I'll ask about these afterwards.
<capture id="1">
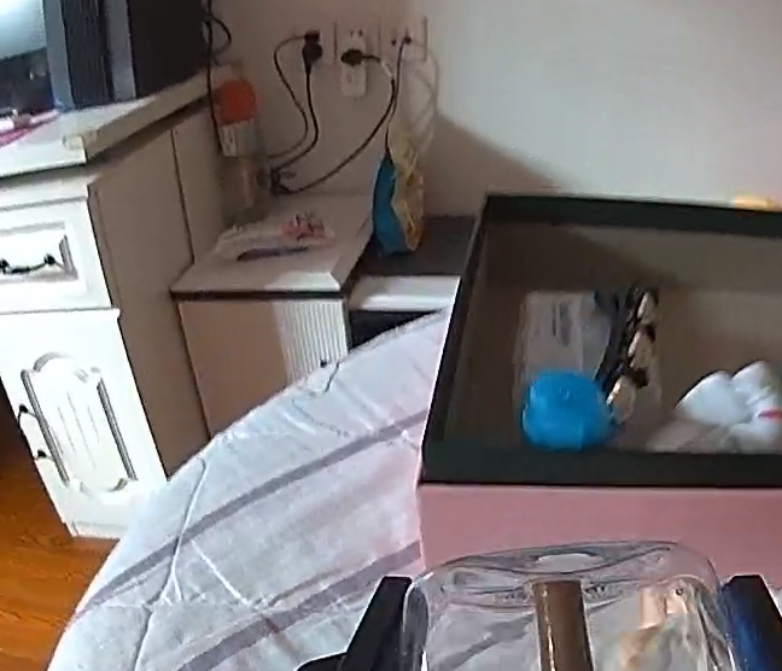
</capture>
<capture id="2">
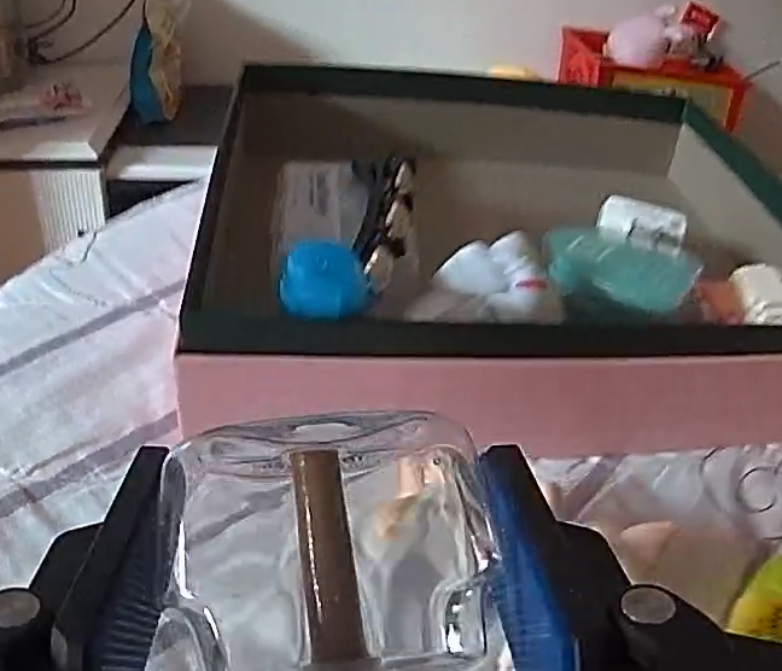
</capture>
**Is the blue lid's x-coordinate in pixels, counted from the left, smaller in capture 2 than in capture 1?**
Yes

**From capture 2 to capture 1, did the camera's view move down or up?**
Up

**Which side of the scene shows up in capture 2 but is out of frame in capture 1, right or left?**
Right

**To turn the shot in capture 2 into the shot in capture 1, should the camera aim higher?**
Yes

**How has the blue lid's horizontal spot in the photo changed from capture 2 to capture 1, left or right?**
Right

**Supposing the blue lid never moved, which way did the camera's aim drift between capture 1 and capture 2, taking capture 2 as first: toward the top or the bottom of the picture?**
The top

